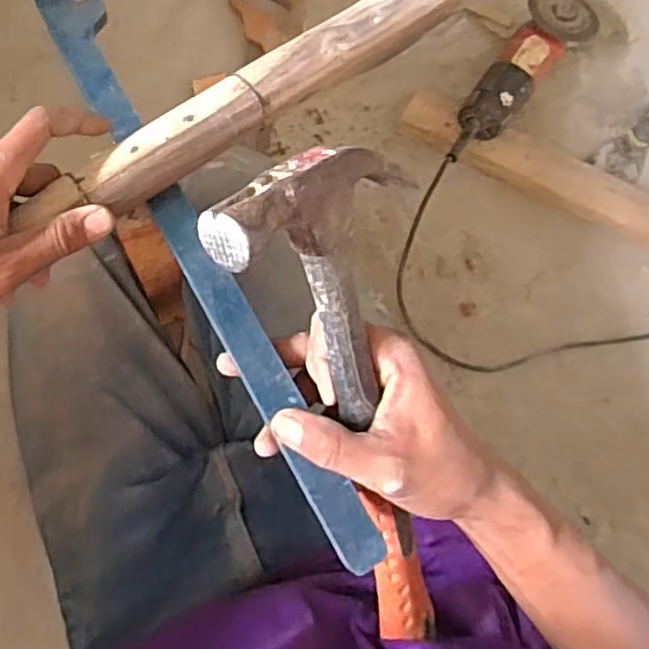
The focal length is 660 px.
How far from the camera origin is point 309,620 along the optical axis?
457mm

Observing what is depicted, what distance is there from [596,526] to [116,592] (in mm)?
573

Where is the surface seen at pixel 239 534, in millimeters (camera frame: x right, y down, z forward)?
(-71, 145, 539)

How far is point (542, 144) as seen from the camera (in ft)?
2.995

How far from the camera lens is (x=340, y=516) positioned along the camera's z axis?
1.225 feet

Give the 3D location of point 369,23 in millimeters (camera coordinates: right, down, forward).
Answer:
(28, -184, 381)

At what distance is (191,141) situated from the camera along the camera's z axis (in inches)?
13.69

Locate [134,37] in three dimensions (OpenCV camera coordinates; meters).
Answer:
(-0.266, -0.404, 0.832)

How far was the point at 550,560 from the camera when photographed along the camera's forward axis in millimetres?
404

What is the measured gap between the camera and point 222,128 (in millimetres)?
354

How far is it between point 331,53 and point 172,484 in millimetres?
356

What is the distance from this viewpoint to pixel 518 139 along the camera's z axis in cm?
90.8

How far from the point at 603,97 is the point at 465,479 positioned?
788 millimetres

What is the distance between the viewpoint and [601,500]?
0.898 metres

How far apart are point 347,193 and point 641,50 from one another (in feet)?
2.839

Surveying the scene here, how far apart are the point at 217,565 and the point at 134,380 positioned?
149 millimetres

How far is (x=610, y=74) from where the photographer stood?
0.977 m
